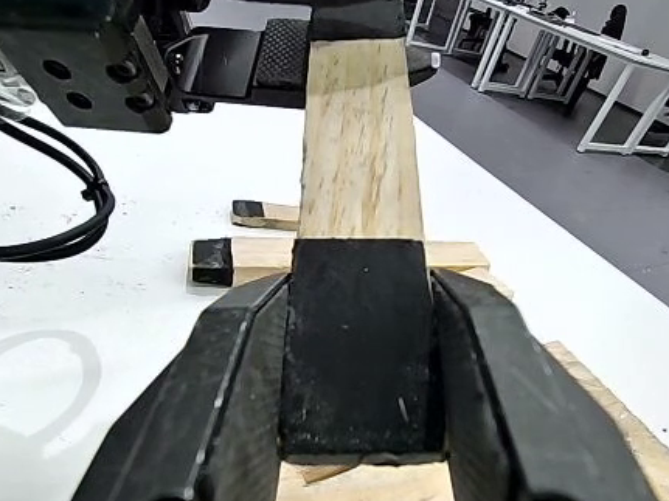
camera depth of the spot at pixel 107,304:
28.3 centimeters
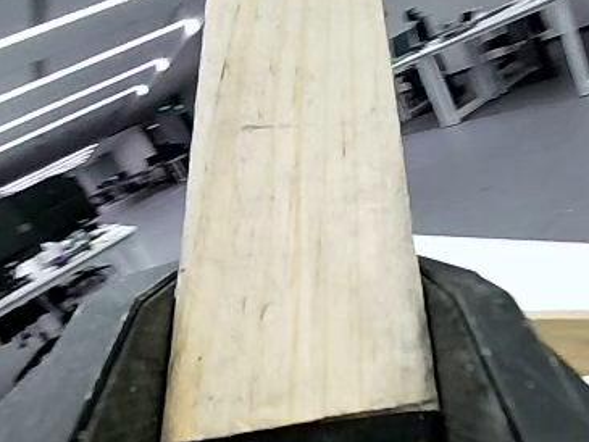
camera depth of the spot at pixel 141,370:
6.7 centimeters
